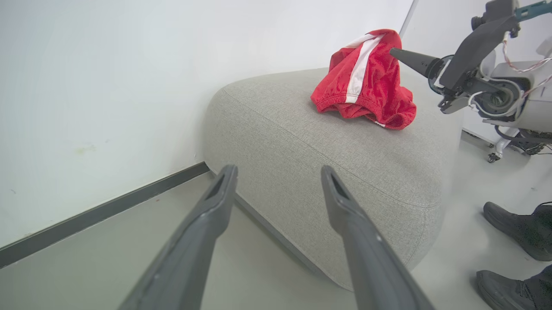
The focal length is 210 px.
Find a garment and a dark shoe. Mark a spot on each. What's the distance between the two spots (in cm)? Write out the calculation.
Garment: at (359, 91), depth ≈ 38.6 cm
Dark shoe: at (505, 292), depth ≈ 51.7 cm
Offset in the image plane ≈ 66.6 cm
Depth offset = 51.7 − 38.6 = 13.1 cm
Straight-line distance = √(offset in the image plane² + depth offset²) = √(66.6² + 13.1²) = 67.9 cm
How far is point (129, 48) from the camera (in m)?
0.372
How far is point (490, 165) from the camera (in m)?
1.233
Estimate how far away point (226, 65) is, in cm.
55.1
